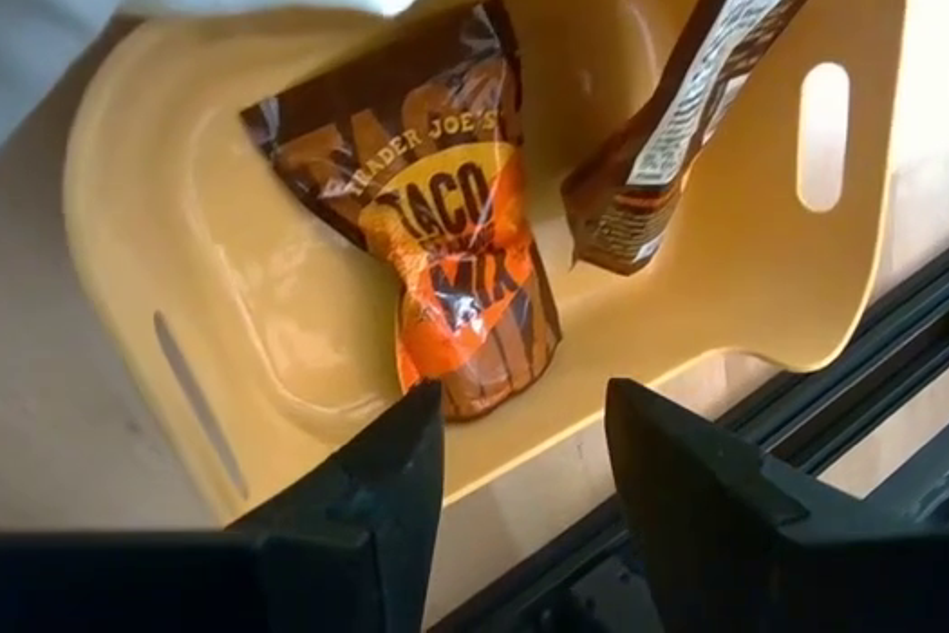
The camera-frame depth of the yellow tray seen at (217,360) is 172 millimetres.
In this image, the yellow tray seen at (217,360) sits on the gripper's left.
